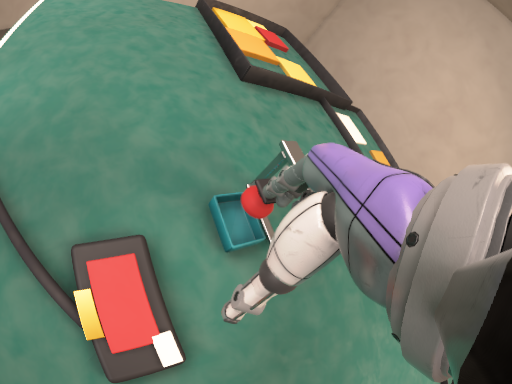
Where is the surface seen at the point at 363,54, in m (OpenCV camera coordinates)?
(1.322, -1.691, 2.220)

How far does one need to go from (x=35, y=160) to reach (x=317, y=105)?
0.758m

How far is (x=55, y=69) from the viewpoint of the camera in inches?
10.45

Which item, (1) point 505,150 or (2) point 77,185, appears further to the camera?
(1) point 505,150

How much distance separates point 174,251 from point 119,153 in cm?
15.8

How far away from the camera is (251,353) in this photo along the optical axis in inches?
9.18

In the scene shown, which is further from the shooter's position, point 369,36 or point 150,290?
point 369,36

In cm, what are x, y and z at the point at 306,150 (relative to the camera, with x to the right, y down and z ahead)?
(11.9, -9.7, 51.9)

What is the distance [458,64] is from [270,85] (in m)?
2.357

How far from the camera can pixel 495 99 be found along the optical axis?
44.98 inches

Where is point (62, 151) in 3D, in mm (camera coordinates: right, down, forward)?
(-264, -55, 227)

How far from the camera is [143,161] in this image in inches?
11.47

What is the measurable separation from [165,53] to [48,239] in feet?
1.544

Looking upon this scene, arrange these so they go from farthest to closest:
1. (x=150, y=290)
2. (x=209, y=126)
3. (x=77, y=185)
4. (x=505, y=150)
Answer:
(x=505, y=150)
(x=209, y=126)
(x=77, y=185)
(x=150, y=290)

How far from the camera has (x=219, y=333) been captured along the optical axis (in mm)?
230

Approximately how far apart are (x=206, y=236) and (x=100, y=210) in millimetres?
141

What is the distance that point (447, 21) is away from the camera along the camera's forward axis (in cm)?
128.6

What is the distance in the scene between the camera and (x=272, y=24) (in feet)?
3.169

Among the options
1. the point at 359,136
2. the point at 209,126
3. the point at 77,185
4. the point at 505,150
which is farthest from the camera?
the point at 505,150

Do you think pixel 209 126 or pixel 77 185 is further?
pixel 209 126

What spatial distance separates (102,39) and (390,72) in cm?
269.7

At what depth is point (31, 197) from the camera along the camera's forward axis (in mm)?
180

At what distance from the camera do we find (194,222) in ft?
0.949
